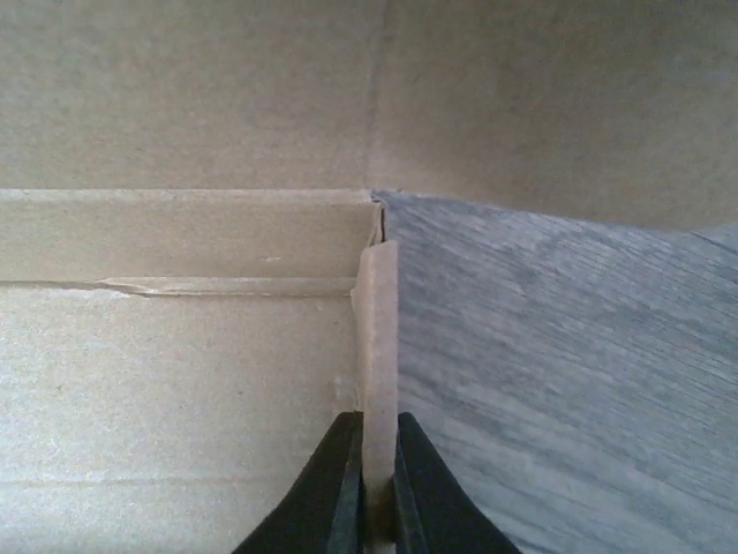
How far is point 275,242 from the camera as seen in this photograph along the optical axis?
0.403ft

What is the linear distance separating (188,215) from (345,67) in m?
0.069

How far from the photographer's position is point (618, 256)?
14.8 cm

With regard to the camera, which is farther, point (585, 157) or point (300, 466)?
point (585, 157)

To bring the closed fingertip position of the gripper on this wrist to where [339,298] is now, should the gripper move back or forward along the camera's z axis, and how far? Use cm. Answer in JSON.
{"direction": "forward", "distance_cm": 2.9}

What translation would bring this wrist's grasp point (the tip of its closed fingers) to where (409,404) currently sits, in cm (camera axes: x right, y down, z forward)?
(1.1, 0.3, 3.6)

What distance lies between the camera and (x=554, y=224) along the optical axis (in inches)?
5.77

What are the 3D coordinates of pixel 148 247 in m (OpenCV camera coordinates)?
(-0.059, -0.008, 0.121)

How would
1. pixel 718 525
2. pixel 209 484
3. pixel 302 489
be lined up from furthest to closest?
pixel 718 525
pixel 209 484
pixel 302 489

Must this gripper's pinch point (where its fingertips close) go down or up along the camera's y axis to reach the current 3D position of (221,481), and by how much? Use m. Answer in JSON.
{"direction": "down", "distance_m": 0.019}

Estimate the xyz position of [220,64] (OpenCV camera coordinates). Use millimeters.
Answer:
(-45, -66, 138)

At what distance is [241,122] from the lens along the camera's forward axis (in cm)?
13.5

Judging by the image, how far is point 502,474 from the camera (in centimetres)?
13.1

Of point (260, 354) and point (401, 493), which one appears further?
point (260, 354)

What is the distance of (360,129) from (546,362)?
92 mm

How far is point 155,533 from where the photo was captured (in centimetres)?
11.4

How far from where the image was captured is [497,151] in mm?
146

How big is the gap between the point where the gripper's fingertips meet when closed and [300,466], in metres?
0.035

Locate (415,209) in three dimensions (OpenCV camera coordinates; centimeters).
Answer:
(1.5, -2.1, 14.1)

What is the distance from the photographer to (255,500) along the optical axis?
11.8 cm

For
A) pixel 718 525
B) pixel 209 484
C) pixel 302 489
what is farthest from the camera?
pixel 718 525

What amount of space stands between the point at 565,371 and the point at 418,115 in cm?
9.3

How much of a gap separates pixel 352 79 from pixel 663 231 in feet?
0.381

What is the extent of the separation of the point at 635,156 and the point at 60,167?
183 millimetres

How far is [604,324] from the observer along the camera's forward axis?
5.64 inches

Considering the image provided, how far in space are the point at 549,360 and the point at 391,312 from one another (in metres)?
0.069

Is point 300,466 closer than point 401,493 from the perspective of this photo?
No
